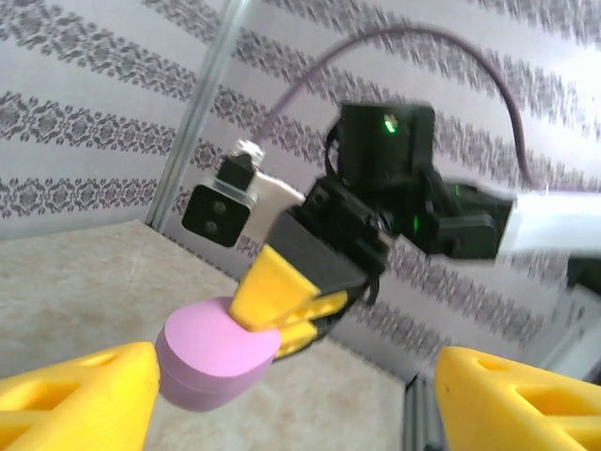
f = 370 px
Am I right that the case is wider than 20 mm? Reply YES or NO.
YES
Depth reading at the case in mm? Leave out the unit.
136
